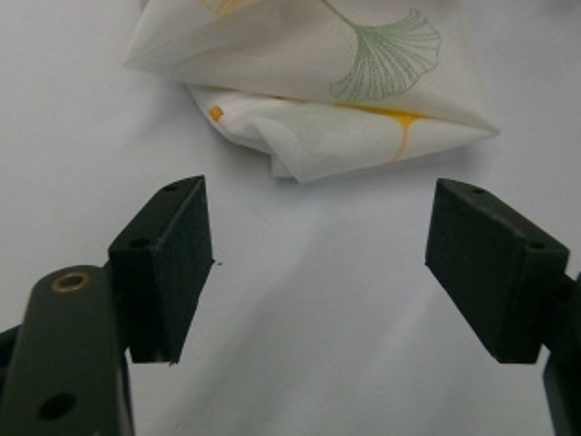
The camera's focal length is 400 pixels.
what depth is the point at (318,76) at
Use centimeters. Around 16.3 cm.
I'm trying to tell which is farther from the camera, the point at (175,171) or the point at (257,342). Probably the point at (175,171).
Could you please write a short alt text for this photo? Robot gripper near folded patterned fabric
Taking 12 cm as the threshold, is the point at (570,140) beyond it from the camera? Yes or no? yes
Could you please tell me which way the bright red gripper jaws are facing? The gripper jaws are actually black rather than bright red, and they face each other.
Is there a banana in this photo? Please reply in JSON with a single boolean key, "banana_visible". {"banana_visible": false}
